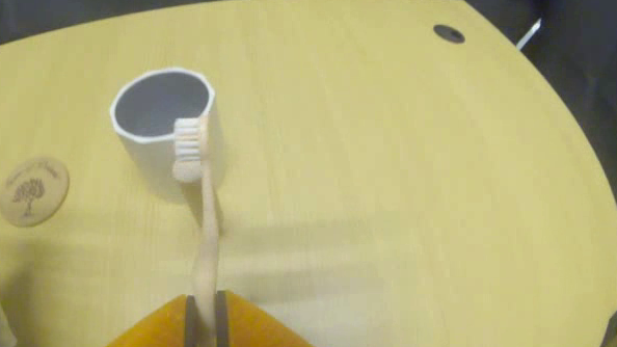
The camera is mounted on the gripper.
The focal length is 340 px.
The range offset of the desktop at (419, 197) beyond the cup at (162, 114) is 43mm.
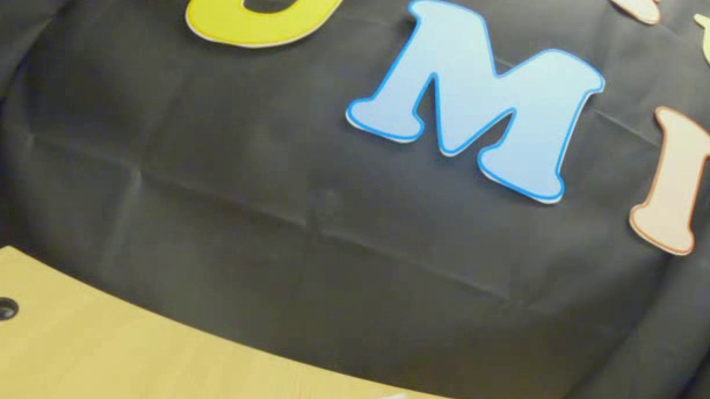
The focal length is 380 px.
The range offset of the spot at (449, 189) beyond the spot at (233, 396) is 248mm.
